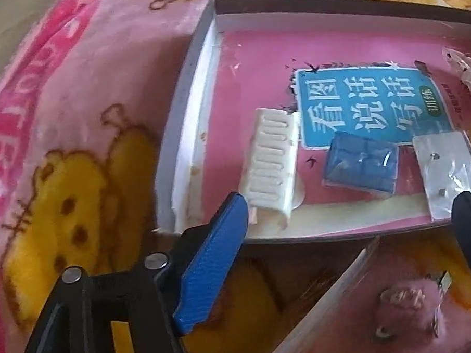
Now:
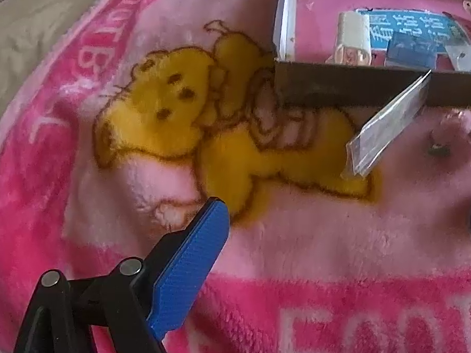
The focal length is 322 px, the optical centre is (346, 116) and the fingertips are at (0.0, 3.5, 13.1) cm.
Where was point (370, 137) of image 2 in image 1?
[288, 352]
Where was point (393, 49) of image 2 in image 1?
[333, 169]
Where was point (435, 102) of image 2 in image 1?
[389, 248]
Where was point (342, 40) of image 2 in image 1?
[249, 187]
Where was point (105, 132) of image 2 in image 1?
[9, 289]
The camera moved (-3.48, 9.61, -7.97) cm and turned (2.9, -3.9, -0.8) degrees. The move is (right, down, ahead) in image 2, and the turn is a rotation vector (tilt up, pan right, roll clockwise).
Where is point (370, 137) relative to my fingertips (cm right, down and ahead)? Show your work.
In image 1: (288, 352)
Lens distortion: too large to triangulate
Depth by eye ≈ 18.6 cm
Right of the camera = (x - centre x) * depth / focal length = (370 - 346) * 18.6 / 322 = 1.4 cm
Down from the camera = (y - centre y) * depth / focal length = (137 - 116) * 18.6 / 322 = 1.2 cm
Offset = (right, down, depth) - fingertips = (1.4, 1.2, 18.6) - (0.0, 3.5, 13.1) = (1.4, -2.3, 5.5) cm
Would closing now pinch that exact spot? no
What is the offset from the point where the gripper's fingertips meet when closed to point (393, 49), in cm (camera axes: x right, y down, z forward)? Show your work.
In image 1: (333, 169)
Lens distortion: small
With the camera's turn undone = (333, 169) rotated by (-2.9, 3.9, 0.8) degrees = (354, 186)
Disparity in y = 186 - 49 = 137 px
Pixels from centre = 186 - 116 = 70 px
Depth = (focal length * move down - pixels from centre * move ahead) / disparity = (322 * 9.61 - 70 * (-7.97)) / 137 = (3094.42 - (-557.9)) / 137 = 3652.32 / 137 = 26.7 cm
Right of the camera ≈ 3.9 cm
Down from the camera ≈ -5.7 cm
Offset = (right, down, depth) - fingertips = (3.9, -5.7, 26.7) - (0.0, 3.5, 13.1) = (3.9, -9.2, 13.6) cm
Would closing now pinch that exact spot? no
